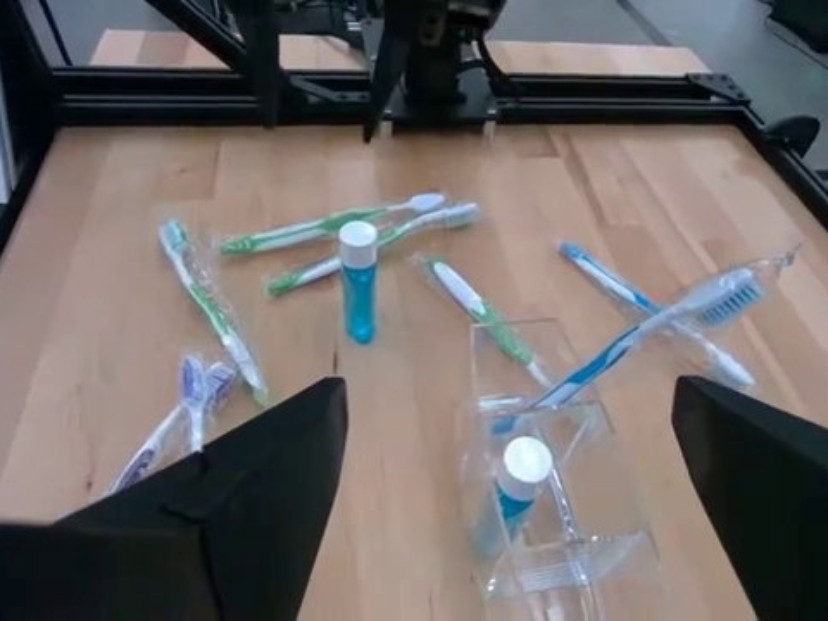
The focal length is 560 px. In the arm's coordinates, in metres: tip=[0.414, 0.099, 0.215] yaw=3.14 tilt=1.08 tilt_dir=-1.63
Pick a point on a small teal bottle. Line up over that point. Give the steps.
Small teal bottle: at (521, 475)
Going straight down, the gripper lands: below the picture
Offset right in the picture ≈ 0.029 m
Offset up in the picture ≈ 0.049 m
Picture right, in the arm's axes = (cos(yaw), sin(yaw)) = (cos(3.14), sin(3.14)) = (-1.000, 0.002)
Picture up, in the arm's axes = (-sin(yaw), cos(yaw)) = (-0.002, -1.000)
Move = offset right × picture right + offset up × picture up = 0.029 × (-1.000, 0.002) + 0.049 × (-0.002, -1.000) = (-0.029, -0.049) m
Target = tip + move = (0.414, 0.099) + (-0.029, -0.049) = (0.385, 0.050) m
Length of the move = √((-0.029)² + (-0.049)²) = 0.057 m
Lined up before the move (within 0.02 m)? 0.057 ≥ 0.02, so no
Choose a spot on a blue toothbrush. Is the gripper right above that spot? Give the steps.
Blue toothbrush: at (637, 332)
Going straight down, the gripper lands: below the picture
Offset right in the picture ≈ 0.081 m
Offset up in the picture ≈ 0.106 m
Picture right, in the arm's axes = (cos(yaw), sin(yaw)) = (cos(3.14), sin(3.14)) = (-1.000, 0.002)
Picture up, in the arm's axes = (-sin(yaw), cos(yaw)) = (-0.002, -1.000)
Move = offset right × picture right + offset up × picture up = 0.081 × (-1.000, 0.002) + 0.106 × (-0.002, -1.000) = (-0.081, -0.106) m
Target = tip + move = (0.414, 0.099) + (-0.081, -0.106) = (0.333, -0.007) m
Length of the move = √((-0.081)² + (-0.106)²) = 0.133 m
Lined up (within 0.02 m)? 0.133 ≥ 0.02, so no
